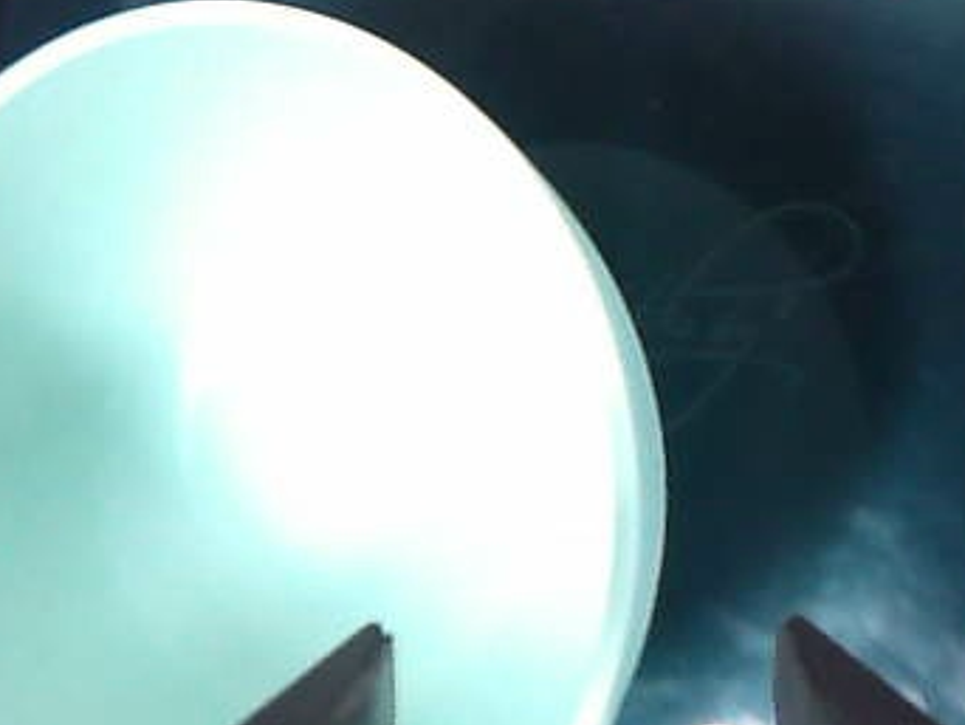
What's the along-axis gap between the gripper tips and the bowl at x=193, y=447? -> roughly 8.4 cm
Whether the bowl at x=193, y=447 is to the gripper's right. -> no
